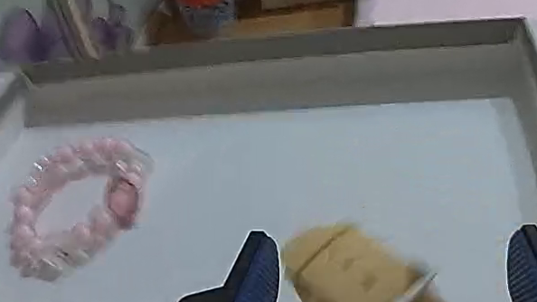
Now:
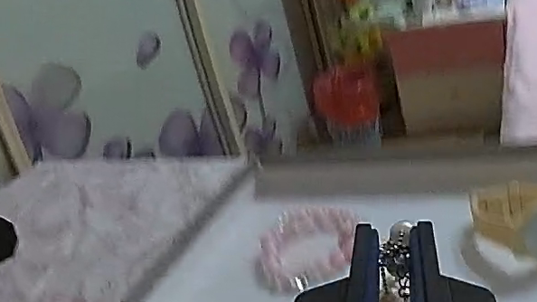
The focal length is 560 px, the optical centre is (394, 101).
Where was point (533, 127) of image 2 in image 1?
[394, 3]
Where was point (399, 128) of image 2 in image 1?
[254, 5]
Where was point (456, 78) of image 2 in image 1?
out of view
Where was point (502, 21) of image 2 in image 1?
out of view
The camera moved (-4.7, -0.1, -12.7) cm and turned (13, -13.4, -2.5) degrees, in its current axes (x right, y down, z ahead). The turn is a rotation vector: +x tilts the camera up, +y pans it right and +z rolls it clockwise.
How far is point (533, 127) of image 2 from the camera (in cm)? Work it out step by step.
Match in image 1: (394, 3)
Lens distortion: small
With the camera's turn undone = (394, 3) rotated by (-13, 13.4, 2.5) degrees = (529, 134)
Disparity in y = 134 - 127 = 7 px, too small to triangulate
Depth by eye ≈ 118.1 cm
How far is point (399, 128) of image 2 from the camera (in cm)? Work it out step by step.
Match in image 1: (254, 5)
Lens distortion: small
With the camera's turn undone = (254, 5) rotated by (-13, 13.4, 2.5) degrees = (391, 132)
Disparity in x = 391 - 399 = -8 px, too small to triangulate
Depth by eye ≈ 228.9 cm
